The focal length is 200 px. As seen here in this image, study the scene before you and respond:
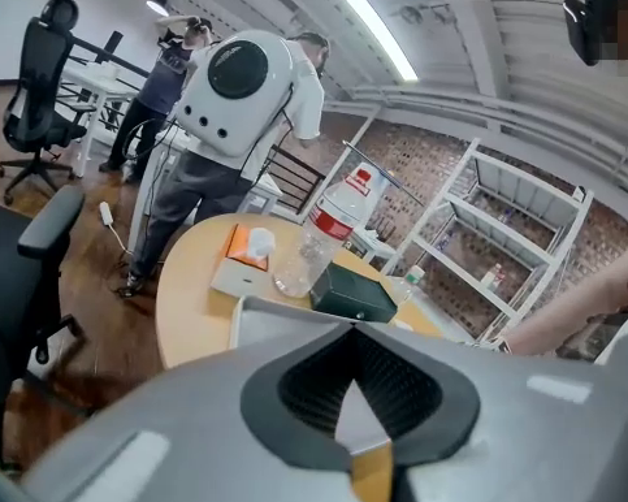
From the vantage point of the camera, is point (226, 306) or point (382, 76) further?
point (382, 76)

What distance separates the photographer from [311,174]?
10.951 feet

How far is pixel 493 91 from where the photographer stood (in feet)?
3.300

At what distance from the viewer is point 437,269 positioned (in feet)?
5.886

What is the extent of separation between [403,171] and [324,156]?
5.983 feet

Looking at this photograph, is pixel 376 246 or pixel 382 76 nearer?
pixel 376 246

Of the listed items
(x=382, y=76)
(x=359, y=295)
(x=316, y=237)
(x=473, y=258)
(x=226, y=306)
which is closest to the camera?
(x=226, y=306)

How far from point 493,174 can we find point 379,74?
9.309 ft

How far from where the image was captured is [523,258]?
1.135m

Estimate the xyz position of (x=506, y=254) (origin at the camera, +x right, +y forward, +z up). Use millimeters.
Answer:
(1744, 1294, -82)

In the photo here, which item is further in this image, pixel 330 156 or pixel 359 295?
pixel 330 156

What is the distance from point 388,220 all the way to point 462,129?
1.586 m

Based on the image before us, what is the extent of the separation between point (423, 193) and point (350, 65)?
2925 millimetres

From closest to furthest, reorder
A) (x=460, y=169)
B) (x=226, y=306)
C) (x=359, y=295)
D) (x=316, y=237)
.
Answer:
1. (x=226, y=306)
2. (x=316, y=237)
3. (x=359, y=295)
4. (x=460, y=169)

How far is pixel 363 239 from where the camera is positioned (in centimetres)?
170.4

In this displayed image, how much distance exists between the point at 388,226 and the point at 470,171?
47.27 inches

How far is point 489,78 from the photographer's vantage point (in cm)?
91.4

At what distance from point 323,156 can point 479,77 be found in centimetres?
302.1

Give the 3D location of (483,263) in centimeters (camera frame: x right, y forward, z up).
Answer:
(157.8, 145.1, -16.1)

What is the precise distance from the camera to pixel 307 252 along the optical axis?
0.458 metres

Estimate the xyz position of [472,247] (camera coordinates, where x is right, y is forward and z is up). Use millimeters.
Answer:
(1538, 1545, -4)

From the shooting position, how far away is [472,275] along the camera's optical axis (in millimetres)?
1508

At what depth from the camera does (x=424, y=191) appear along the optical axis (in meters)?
2.108
